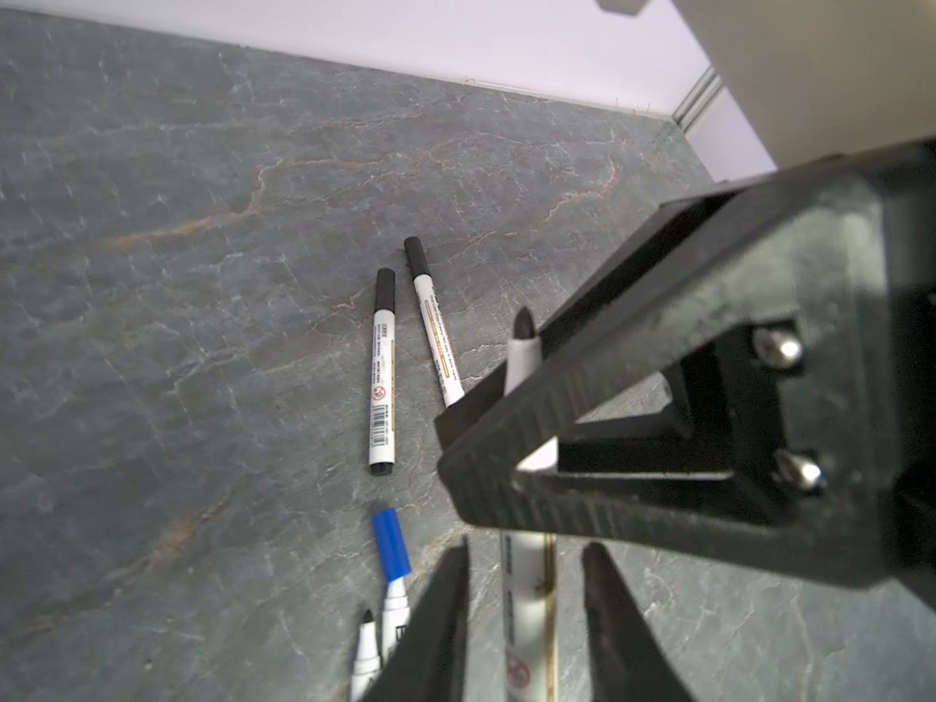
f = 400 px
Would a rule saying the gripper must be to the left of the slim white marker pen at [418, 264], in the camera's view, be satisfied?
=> No.
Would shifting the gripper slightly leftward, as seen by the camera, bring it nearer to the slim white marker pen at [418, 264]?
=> Yes.
